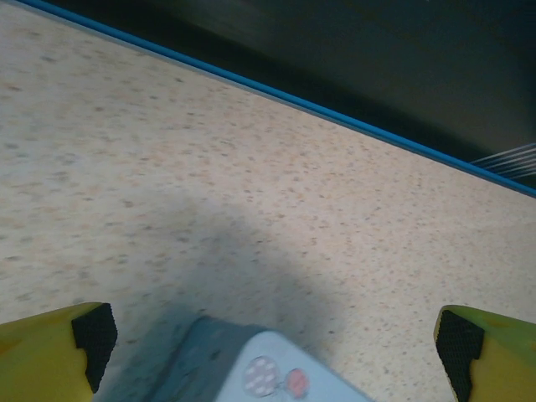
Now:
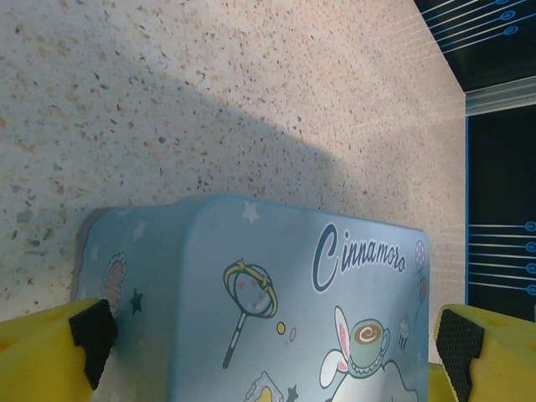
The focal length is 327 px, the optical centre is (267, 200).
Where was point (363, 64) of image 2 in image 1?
[396, 305]
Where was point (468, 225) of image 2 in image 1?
out of view
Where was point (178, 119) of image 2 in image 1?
out of view
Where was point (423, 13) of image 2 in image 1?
[473, 162]
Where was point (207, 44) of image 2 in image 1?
out of view
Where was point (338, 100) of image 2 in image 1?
[370, 372]
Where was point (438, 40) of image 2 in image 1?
[500, 173]
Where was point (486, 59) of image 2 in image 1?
out of view
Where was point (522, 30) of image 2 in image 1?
out of view
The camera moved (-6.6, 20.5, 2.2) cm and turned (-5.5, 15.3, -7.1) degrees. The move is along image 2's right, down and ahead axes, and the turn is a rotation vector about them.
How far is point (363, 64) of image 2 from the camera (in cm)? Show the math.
Same point in image 1: (396, 305)
Lens distortion: small
Corrected for the turn = (396, 305) rotated by (5.5, -15.3, 7.1) degrees = (290, 275)
Shift in y = 275 − 64 = 211 px
Pixels from centre = 275 − 200 = 75 px
Depth = (focal length × move down − pixels from centre × move ahead) ÷ shift = (327 × 20.5 − 75 × 2.2) ÷ 211 = (6703.5 − 165) ÷ 211 = 6538.5 ÷ 211 = 31.0 cm
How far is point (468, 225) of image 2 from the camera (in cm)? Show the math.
Same point in image 1: out of view, so can't triangulate
Depth ≈ 64.0 cm
